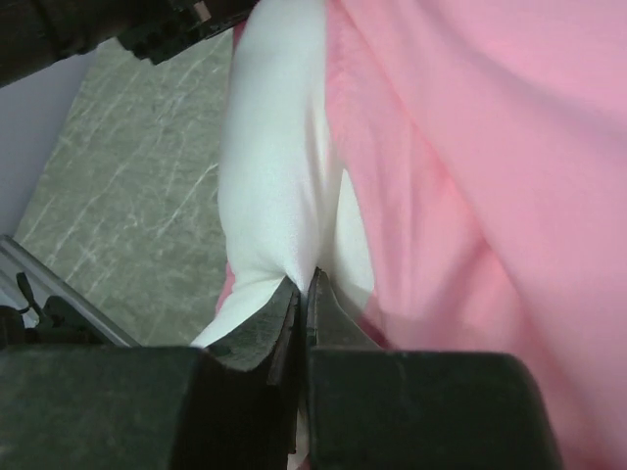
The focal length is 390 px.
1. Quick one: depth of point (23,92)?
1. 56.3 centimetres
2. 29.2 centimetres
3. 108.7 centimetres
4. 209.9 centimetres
1. 56.3 centimetres
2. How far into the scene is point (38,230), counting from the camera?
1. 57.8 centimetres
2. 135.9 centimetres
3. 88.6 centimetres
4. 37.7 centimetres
1. 57.8 centimetres
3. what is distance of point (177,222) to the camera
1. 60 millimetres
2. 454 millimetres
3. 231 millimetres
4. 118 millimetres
2. 454 millimetres
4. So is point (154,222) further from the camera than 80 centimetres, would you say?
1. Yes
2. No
2. No
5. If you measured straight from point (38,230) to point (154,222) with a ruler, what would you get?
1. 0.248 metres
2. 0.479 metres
1. 0.248 metres
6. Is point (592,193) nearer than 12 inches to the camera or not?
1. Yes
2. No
1. Yes
